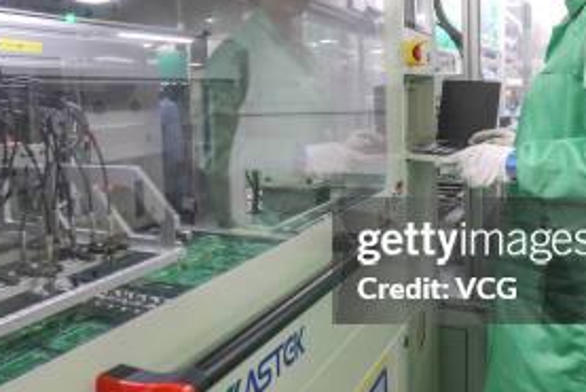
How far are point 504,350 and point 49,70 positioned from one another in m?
1.22

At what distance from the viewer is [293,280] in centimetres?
116

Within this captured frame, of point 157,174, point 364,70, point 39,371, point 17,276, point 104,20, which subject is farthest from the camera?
point 364,70

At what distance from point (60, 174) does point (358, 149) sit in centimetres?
93

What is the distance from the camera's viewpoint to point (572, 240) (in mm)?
1500

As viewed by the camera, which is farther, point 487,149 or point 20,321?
point 487,149

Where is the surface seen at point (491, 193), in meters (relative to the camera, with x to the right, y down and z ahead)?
(0.69, -0.02, 2.23)

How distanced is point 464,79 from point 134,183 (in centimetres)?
153

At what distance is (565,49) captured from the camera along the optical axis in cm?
143

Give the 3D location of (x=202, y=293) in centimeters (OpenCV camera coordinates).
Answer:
(-14, 14, 88)

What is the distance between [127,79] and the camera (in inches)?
49.1

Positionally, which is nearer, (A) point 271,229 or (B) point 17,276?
(B) point 17,276

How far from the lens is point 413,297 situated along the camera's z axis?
1849mm

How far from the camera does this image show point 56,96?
1025 mm

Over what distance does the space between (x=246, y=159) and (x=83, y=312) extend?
0.76m

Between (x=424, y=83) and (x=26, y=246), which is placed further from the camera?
(x=424, y=83)

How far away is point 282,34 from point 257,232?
597 millimetres

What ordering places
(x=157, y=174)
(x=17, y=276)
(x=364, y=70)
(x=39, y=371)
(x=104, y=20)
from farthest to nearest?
(x=364, y=70), (x=157, y=174), (x=104, y=20), (x=17, y=276), (x=39, y=371)

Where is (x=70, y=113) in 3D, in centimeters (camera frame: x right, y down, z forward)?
(-40, -15, 103)

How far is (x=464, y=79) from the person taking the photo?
2.24m

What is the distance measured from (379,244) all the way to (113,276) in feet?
2.86

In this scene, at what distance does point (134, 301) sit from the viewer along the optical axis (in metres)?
0.84

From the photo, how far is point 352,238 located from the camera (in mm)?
1404
